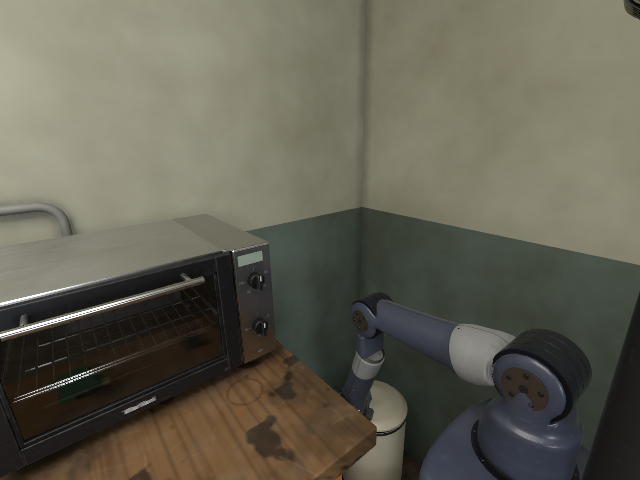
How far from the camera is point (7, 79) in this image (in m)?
0.62

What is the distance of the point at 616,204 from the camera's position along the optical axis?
2.335 feet

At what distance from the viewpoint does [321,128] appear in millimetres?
1109

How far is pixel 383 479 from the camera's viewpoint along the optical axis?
3.909 feet

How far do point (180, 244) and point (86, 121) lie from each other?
378 millimetres

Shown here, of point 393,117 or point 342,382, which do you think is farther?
point 342,382

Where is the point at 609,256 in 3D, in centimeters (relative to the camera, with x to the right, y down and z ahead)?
(65.8, 3.8, 74.0)

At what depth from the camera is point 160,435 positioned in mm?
520

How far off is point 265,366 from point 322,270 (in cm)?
62.4

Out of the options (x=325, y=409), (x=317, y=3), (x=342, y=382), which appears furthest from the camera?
(x=342, y=382)

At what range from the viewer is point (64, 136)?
0.69 m

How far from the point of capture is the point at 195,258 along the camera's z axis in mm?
551

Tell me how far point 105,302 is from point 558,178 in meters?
0.97

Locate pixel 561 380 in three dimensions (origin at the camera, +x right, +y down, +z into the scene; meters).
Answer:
(0.341, 0.199, 0.460)

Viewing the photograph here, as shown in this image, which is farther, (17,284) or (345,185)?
(345,185)

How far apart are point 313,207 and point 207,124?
448mm

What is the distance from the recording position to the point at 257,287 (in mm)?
606

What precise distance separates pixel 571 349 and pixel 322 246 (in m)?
0.84

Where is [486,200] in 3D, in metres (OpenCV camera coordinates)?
(0.475, -0.113, 0.928)

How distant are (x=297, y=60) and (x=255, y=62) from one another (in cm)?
14.7

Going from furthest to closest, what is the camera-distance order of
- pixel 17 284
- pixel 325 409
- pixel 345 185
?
pixel 345 185
pixel 325 409
pixel 17 284

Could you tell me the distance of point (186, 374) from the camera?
1.897ft
